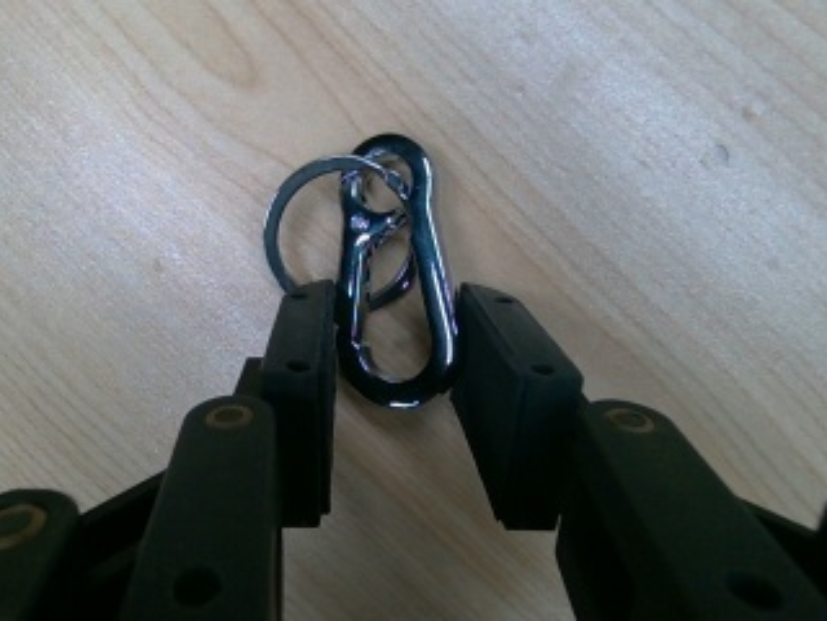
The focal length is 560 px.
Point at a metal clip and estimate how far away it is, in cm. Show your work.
Location: (373, 226)
Edges: (340, 155), (379, 403)
Span in the image = √((379 - 340)² + (403 - 155)²) = 251 px
Physical span ≈ 4.3 cm
Depth = focal length · physical span / span in the image = 560 · 4.3 / 251 = 9.6 cm
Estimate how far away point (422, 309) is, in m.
0.101
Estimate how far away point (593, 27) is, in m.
0.100
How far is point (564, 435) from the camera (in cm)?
7.3
